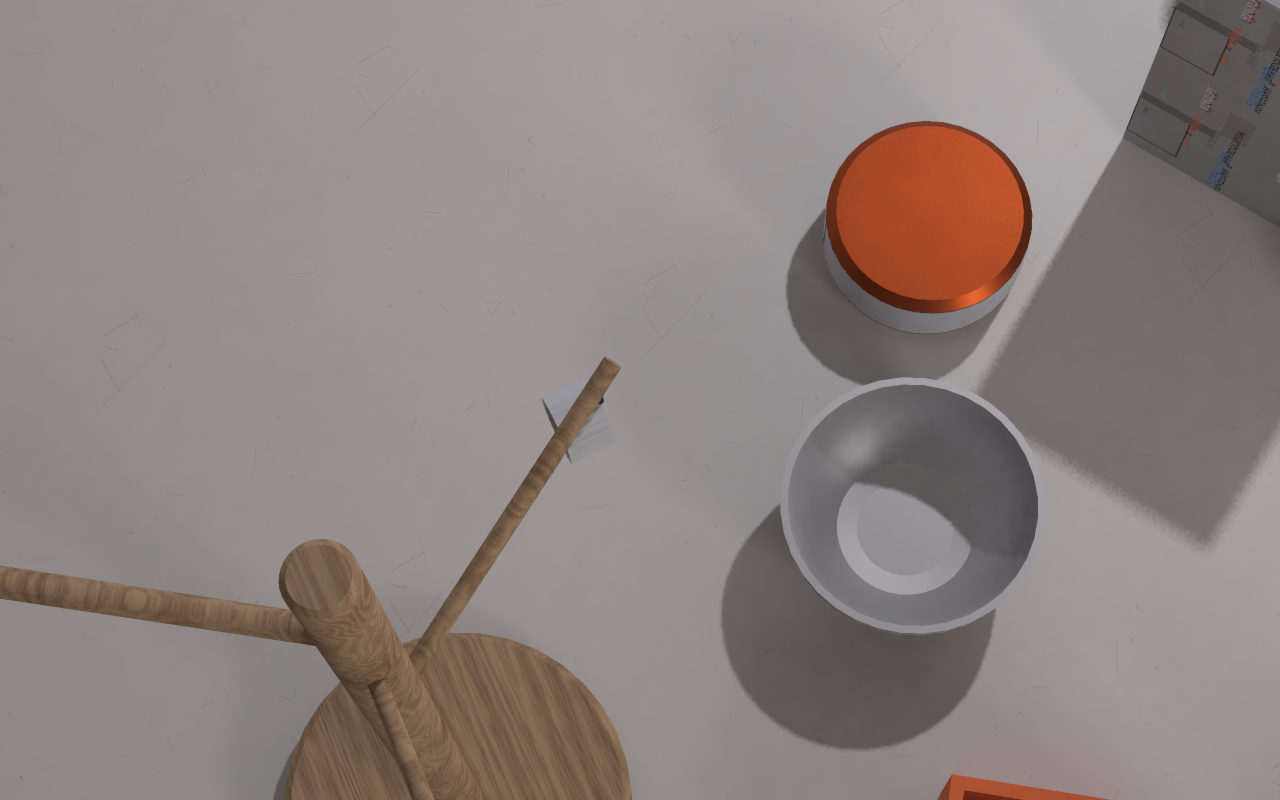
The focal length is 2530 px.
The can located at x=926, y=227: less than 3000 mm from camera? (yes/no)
yes
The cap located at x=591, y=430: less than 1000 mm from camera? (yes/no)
yes
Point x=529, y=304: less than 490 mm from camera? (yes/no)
no
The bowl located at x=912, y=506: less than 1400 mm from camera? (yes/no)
yes
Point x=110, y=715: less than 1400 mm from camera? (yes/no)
yes
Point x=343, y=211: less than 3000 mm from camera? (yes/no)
yes
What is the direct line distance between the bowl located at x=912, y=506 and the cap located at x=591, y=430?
282 mm
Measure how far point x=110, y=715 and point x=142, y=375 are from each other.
144 mm
